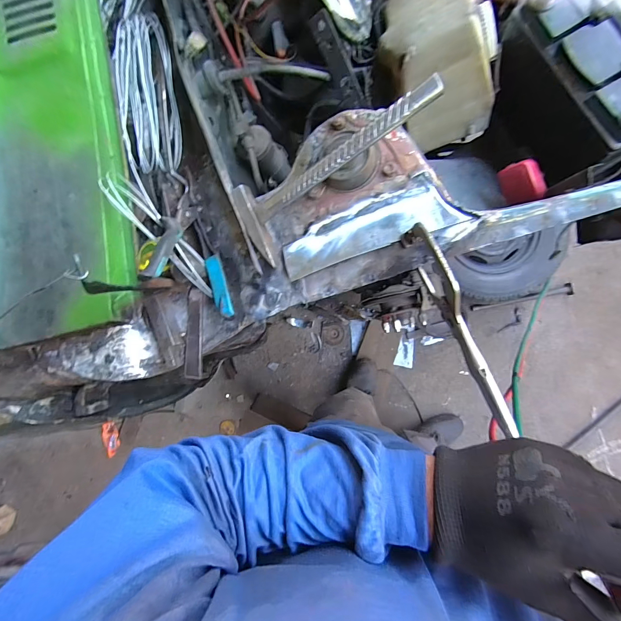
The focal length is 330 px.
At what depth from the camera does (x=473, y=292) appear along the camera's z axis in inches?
48.60

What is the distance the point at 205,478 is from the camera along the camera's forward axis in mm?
269

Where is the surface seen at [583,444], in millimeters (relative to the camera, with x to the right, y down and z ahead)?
(1090, 533, 1339)

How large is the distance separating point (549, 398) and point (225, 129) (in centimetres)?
151.1

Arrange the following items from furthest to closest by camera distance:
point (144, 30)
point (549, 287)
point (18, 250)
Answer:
point (549, 287), point (144, 30), point (18, 250)

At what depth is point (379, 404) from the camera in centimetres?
137.0

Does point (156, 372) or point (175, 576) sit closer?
point (175, 576)

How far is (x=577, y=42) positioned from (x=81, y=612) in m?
0.698

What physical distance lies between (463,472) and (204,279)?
1.315ft

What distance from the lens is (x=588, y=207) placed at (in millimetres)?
372

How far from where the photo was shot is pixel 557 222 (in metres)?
0.378

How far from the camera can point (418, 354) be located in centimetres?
140.2

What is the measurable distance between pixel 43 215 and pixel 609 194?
65.8 centimetres

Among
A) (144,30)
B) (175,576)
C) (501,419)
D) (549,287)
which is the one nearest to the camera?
(175,576)

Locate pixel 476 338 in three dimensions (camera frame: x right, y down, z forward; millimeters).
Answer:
(693, 115, 1400)

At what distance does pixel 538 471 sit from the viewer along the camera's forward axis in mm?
206

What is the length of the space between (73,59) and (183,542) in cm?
54.2

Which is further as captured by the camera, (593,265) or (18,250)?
(593,265)

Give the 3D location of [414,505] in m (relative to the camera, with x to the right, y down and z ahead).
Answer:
(0.074, 0.139, 0.240)

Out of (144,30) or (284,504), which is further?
(144,30)

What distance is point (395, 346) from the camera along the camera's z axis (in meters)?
1.390

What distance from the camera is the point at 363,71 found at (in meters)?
0.571

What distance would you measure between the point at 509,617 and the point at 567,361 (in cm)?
142.0
